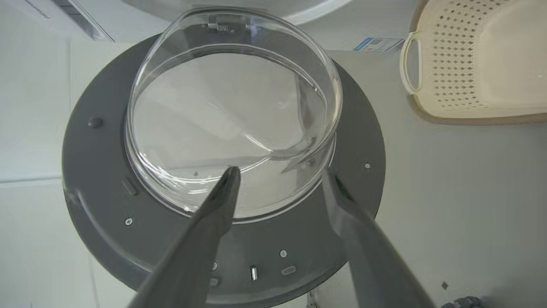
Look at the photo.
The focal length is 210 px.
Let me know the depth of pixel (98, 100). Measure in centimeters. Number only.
24.0
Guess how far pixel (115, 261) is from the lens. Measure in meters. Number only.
0.201
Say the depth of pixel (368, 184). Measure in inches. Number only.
9.7
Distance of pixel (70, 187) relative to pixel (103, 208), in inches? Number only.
1.7
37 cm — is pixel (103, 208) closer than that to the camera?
yes
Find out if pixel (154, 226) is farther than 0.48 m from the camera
no
